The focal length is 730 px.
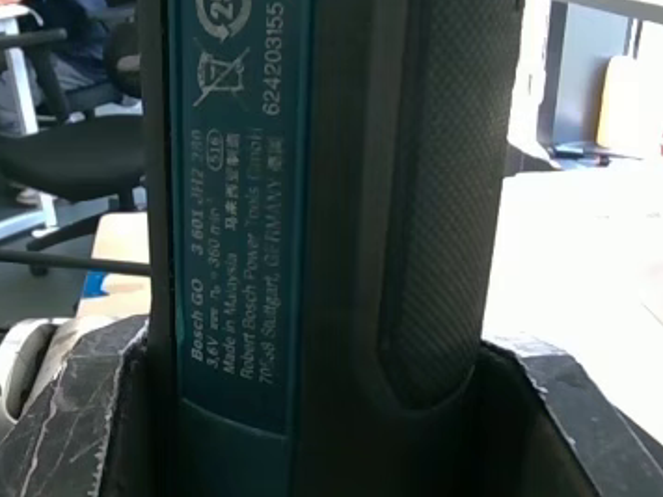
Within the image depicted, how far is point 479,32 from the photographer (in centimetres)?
6.3

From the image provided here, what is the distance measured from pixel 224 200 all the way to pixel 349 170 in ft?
0.039

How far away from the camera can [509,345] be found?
0.269ft

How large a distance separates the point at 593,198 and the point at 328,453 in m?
0.640

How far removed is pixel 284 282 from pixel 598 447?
0.031 meters

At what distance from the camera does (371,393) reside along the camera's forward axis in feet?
0.224

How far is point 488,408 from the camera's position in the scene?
3.24 inches

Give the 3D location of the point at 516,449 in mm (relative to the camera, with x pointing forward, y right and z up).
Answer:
(76, 19, -20)

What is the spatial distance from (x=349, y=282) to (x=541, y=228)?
57.8cm

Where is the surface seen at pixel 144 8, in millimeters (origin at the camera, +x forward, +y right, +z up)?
(64, -17, 22)

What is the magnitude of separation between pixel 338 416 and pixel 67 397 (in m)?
0.027

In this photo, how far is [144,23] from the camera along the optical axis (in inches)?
2.55

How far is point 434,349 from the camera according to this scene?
0.071 meters

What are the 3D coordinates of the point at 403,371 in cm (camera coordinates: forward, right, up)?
(6.9, 0.7, -1.2)

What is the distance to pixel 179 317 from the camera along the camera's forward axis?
7.1 centimetres

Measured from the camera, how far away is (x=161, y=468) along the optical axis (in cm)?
8.1

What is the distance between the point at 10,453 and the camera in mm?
63

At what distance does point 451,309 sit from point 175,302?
2.7cm

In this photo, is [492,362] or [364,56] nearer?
[364,56]
